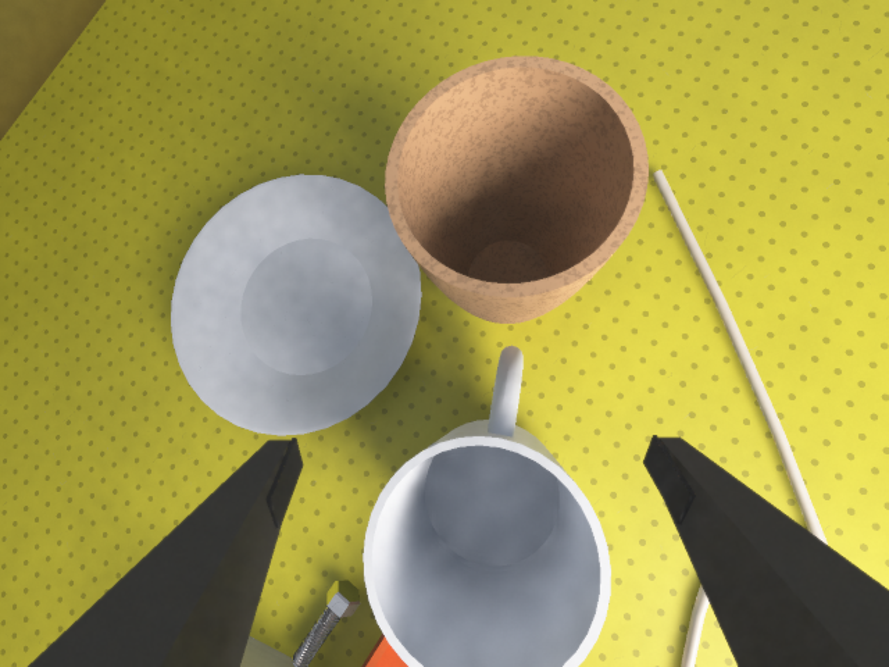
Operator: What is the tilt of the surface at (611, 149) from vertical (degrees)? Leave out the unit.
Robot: 1
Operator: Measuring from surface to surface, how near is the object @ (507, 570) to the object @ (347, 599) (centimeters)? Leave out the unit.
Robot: 5.1
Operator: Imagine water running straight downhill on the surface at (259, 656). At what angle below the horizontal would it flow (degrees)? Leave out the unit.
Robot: 90
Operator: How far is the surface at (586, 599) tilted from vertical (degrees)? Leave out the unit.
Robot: 0
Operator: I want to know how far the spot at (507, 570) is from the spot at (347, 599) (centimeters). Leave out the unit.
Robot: 8.6
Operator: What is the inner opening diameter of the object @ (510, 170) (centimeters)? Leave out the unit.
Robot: 7.3
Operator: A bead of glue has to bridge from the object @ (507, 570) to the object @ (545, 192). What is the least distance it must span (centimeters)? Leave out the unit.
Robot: 1.1
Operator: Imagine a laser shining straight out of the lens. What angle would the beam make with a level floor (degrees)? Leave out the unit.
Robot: 78
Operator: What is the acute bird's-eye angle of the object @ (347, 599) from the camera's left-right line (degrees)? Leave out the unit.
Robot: 54
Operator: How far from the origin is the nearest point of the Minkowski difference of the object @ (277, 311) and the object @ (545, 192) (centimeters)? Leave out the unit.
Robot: 1.7
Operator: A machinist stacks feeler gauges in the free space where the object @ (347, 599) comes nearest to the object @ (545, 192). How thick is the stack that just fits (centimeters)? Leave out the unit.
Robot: 16.3
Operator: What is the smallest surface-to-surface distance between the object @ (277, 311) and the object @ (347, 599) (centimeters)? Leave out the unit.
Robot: 8.3
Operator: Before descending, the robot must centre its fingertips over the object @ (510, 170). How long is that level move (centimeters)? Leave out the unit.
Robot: 8.5
